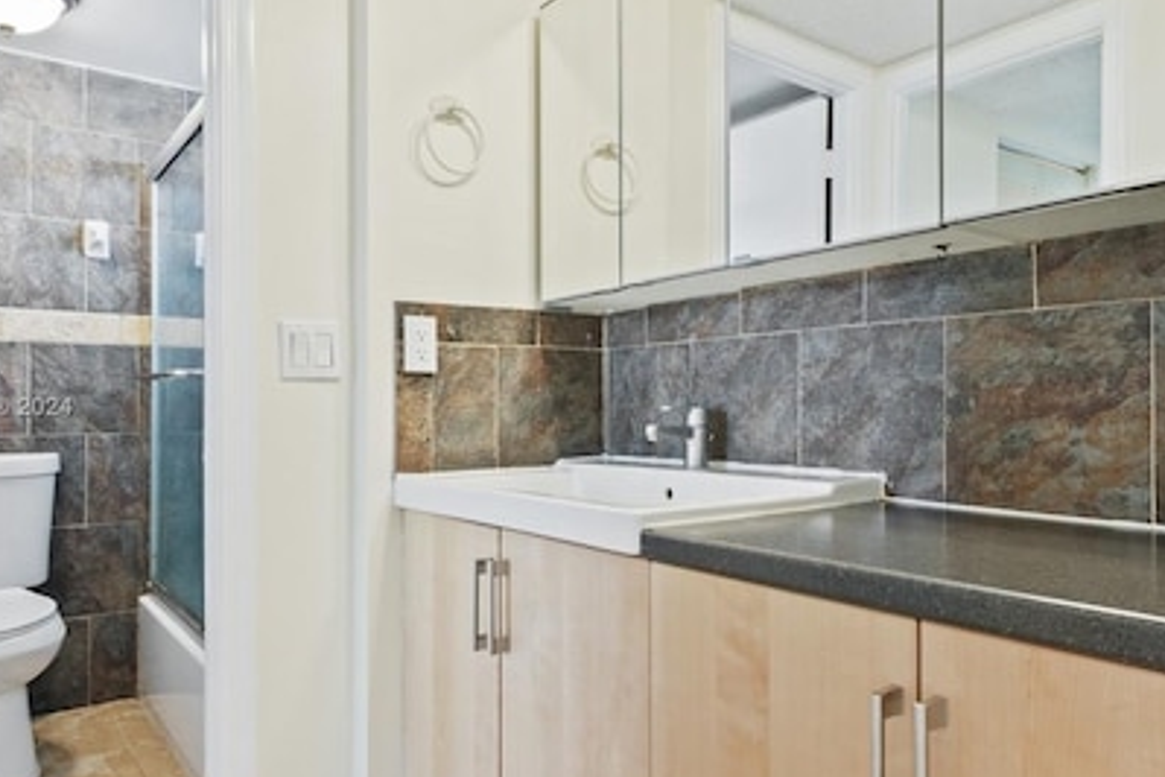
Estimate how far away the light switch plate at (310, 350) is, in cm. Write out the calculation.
Opposite edges: (278, 349), (341, 349)
Physical size ≈ 12.8 cm
Apparent size = 341 − 278 = 63 px
Focal length ≈ 850 px
Distance = focal length × physical size ÷ apparent size = 850 × 12.8 ÷ 63 = 172.7 cm
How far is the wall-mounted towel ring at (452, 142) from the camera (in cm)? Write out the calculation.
Opposite edges: (447, 95), (447, 189)
Physical size ≈ 20.8 cm
Apparent size = 189 − 95 = 94 px
Distance = focal length × physical size ÷ apparent size = 850 × 20.8 ÷ 94 = 188.1 cm
